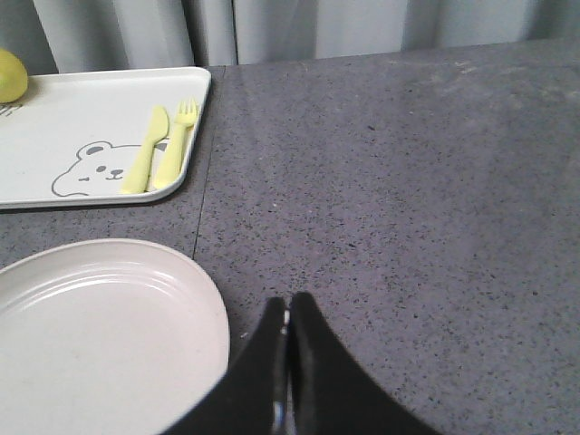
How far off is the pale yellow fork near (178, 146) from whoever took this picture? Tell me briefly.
Roughly 450 millimeters.
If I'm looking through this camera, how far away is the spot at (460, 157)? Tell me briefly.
428 millimeters, roughly.
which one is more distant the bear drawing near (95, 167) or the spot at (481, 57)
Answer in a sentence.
The more distant is the spot at (481, 57).
